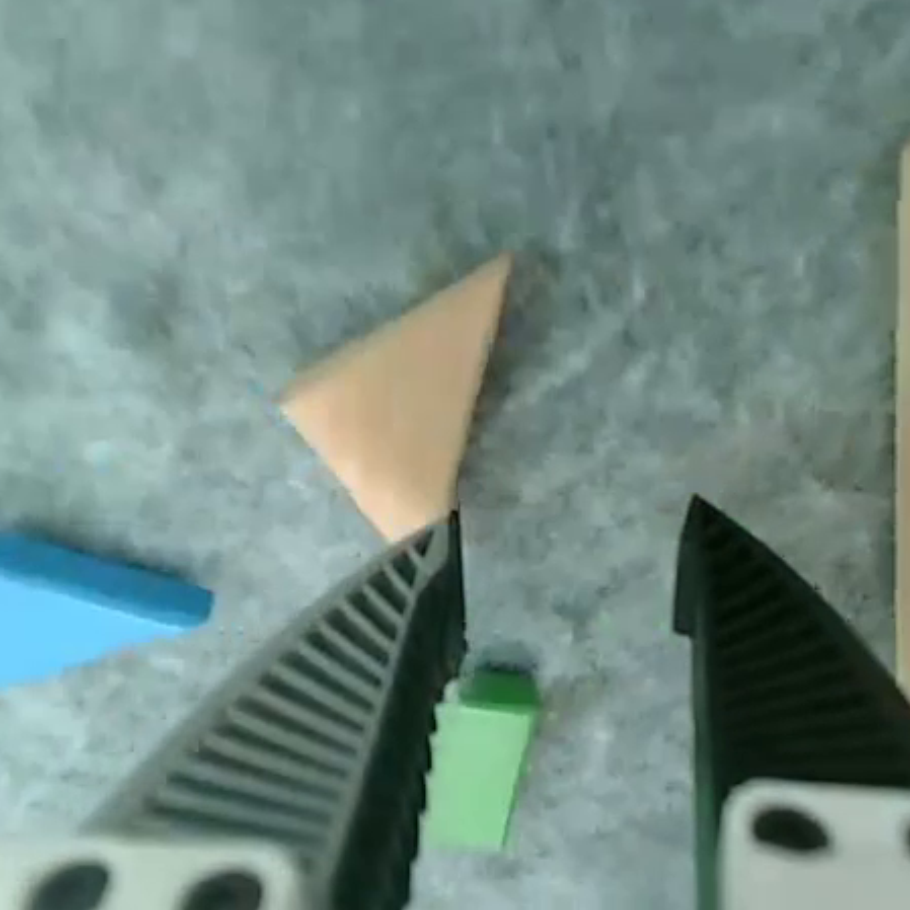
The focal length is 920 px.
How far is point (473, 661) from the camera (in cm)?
14.8
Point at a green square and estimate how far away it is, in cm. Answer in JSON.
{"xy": [485, 726], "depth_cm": 14.6}
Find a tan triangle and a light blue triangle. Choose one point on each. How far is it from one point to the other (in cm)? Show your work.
Tan triangle: at (382, 408), depth ~ 11.7 cm
Light blue triangle: at (35, 609), depth ~ 12.9 cm
Difference across the image ~ 5.7 cm
Depth difference = 12.9 - 11.7 = 1.2 cm
Straight-line distance = sqrt(difference across the image**2 + depth difference**2) = sqrt(5.7**2 + 1.2**2) = 5.8 cm
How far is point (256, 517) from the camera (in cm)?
13.3
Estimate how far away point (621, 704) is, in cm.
15.5
